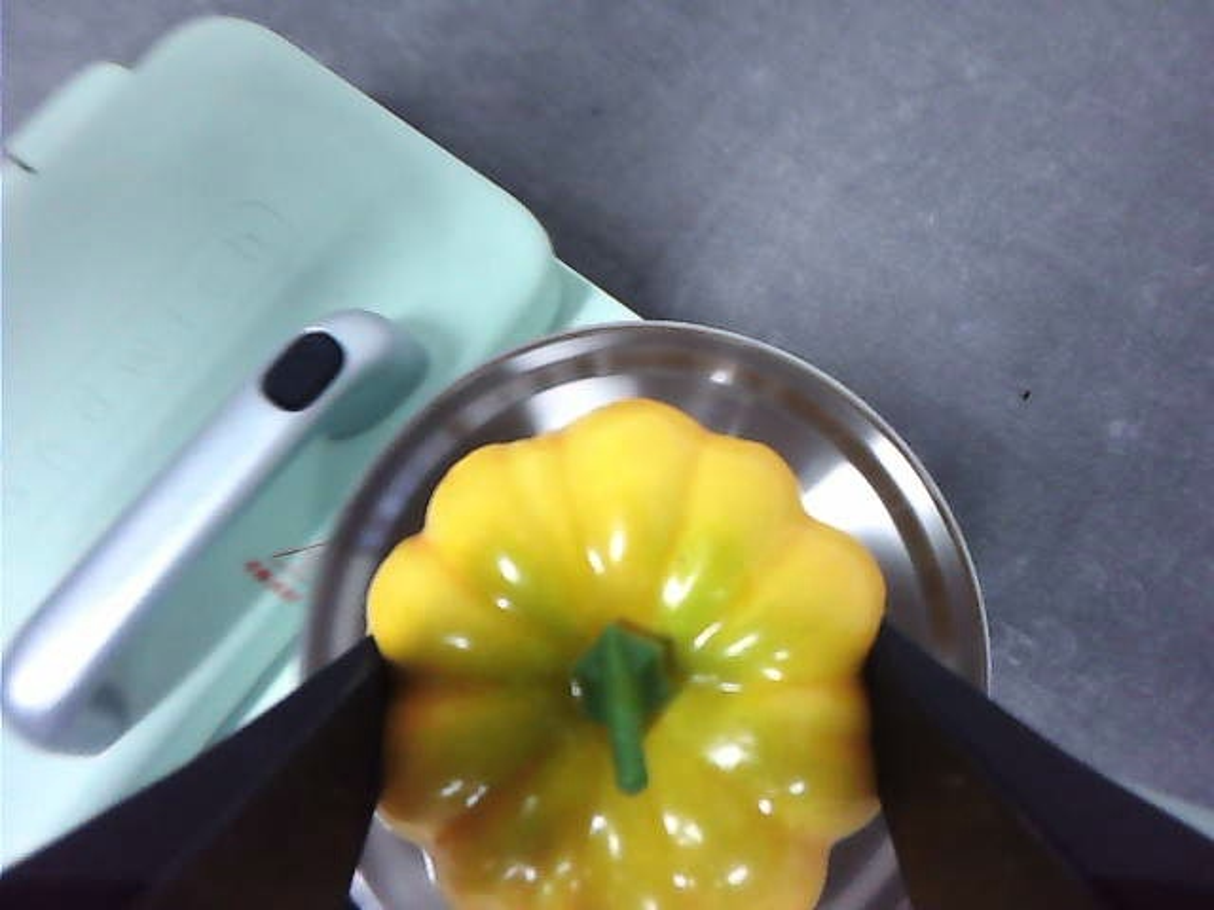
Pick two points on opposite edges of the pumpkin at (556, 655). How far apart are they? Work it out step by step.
True span ≈ 6.0 cm
Edges: (384, 655), (865, 655)
Span in the image = 865 - 384 = 481 px
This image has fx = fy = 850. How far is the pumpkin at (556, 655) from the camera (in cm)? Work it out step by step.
Distance from the camera = focal length · true span / span in the image = 850 · 6.0 / 481 = 10.6 cm
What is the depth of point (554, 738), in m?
0.10
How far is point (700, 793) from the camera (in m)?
0.10
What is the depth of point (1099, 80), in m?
0.39
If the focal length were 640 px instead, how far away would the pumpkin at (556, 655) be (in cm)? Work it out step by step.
Distance from the camera = focal length · true span / span in the image = 640 · 6.0 / 481 = 8.0 cm
